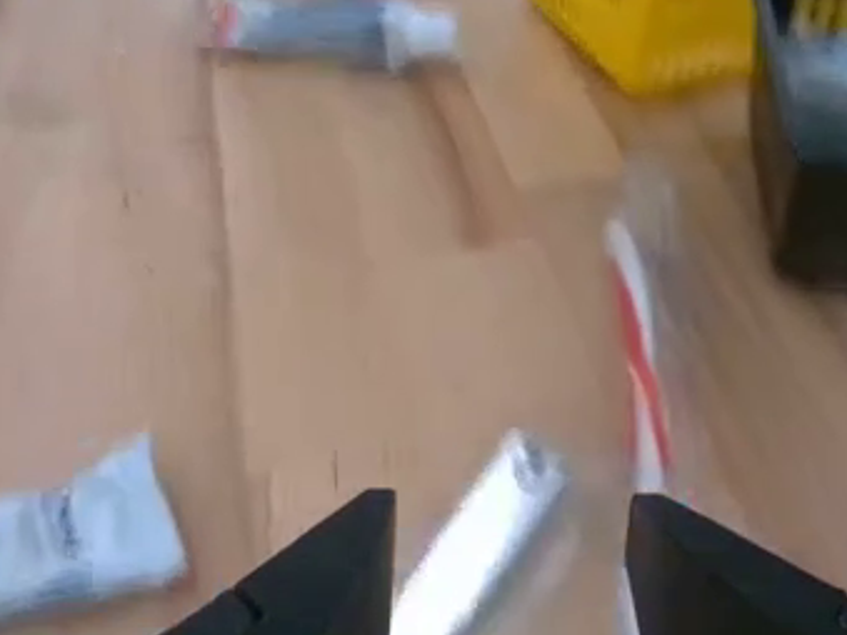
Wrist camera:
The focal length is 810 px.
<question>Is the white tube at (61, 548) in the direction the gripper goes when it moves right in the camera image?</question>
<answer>no</answer>
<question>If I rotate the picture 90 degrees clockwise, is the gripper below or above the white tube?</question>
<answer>below</answer>
